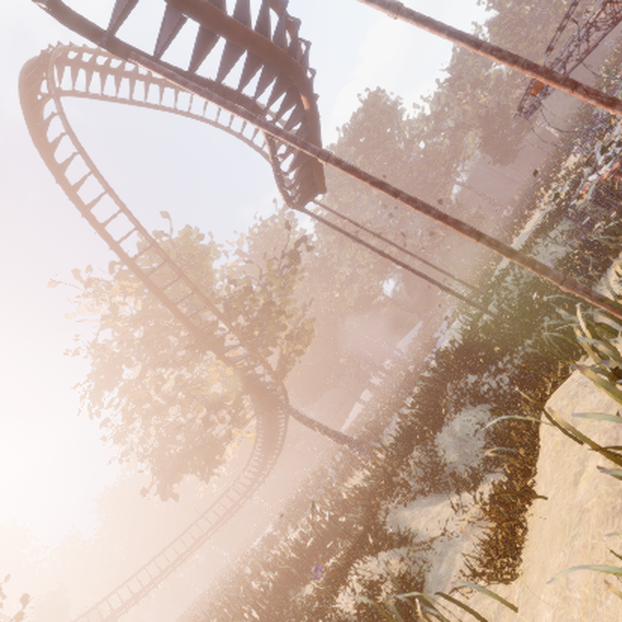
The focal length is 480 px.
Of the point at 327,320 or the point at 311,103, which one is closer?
the point at 311,103

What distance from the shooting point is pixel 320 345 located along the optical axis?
67.6m

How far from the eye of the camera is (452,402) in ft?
49.9

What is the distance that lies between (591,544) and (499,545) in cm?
302

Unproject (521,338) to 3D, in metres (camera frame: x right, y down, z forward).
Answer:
(6.71, 0.98, 15.86)

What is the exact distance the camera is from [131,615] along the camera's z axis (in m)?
68.5

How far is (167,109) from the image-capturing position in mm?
28573

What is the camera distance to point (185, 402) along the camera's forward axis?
23535 millimetres

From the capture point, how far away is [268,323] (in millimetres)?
26697

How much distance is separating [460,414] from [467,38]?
32.9 ft

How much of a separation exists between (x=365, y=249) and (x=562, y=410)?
243 feet

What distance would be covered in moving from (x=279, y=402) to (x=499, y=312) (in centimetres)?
1352

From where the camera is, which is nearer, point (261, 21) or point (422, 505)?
point (261, 21)

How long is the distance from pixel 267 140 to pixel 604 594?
42.6 feet

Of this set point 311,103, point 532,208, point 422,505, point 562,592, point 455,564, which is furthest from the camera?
point 532,208

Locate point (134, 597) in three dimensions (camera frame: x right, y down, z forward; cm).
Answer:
(-1409, 2291, 3545)

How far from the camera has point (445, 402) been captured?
1532 cm

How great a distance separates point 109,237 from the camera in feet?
66.7

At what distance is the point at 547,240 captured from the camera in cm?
2055

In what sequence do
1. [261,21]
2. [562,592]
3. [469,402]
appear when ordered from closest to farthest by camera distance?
[562,592], [261,21], [469,402]

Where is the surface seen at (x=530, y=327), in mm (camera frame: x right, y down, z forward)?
(7040, 650, 16000)

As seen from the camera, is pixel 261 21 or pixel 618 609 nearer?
pixel 618 609

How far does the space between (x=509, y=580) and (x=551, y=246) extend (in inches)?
646
